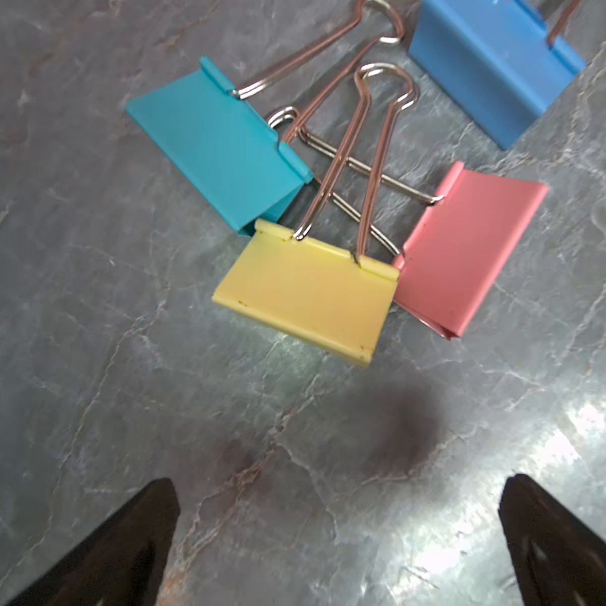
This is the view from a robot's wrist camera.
1. How far should the hand move laterally to line up with the yellow binder clip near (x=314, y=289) in cm?
Left 0.8 cm
2. how far up or down should you move the gripper, in its own frame, to line up on the yellow binder clip?
[A] up 4.3 cm
[B] down 4.3 cm
A
3. Along the approach axis only, how far from the fingertips to the yellow binder clip?
[A] 1.7 cm
[B] 3.4 cm
B
